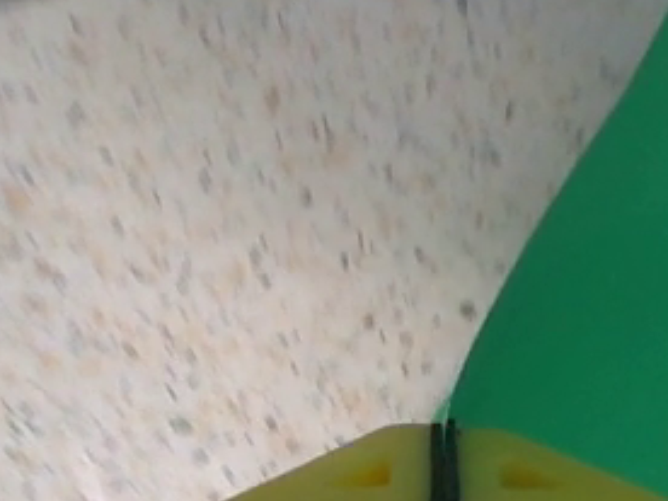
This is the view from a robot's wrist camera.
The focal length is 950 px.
From this vantage point, how far off is the spot at pixel (25,3)?
=> The depth is 9 inches.
Need depth of the spot at pixel (27,308) from the camera.
=> The depth is 9 inches.
depth from camera for the spot at pixel (243,429)
=> Approximately 9 inches.
Compute the norm of the vector from the spot at pixel (243,429) to the spot at pixel (139,398).
=> 1 inch
please estimate depth for the spot at pixel (139,398)
=> That's 9 inches.
How far away from the viewer does the spot at pixel (284,122) sit?
=> Looks like 9 inches.
From the camera, how far is the spot at pixel (441,298)?
=> 9 inches.
